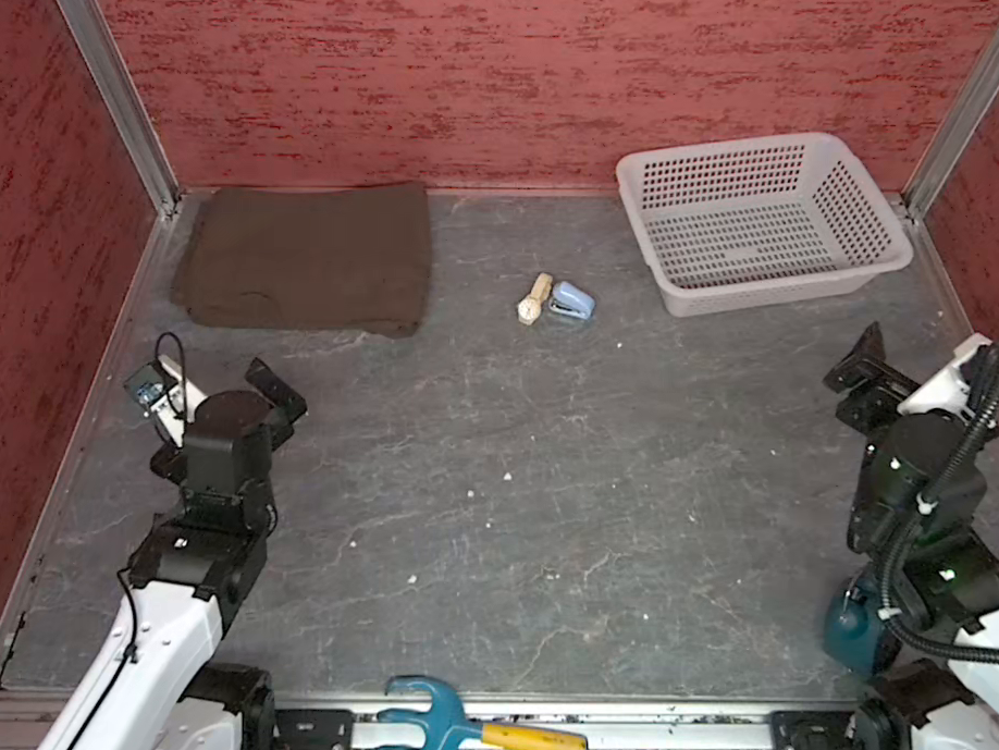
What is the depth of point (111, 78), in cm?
108.0
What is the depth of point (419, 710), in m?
0.79
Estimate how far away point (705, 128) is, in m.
1.17
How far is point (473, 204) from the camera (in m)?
1.24
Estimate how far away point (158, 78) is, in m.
1.11
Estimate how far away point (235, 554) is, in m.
0.59
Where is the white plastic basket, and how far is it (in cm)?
(800, 209), 121.4 cm
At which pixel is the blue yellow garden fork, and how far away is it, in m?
(454, 734), 0.748 m
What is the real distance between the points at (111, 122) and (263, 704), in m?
0.82
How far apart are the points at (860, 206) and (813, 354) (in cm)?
23.2
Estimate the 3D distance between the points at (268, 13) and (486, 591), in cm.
76.2
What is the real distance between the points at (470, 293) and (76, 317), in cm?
51.8
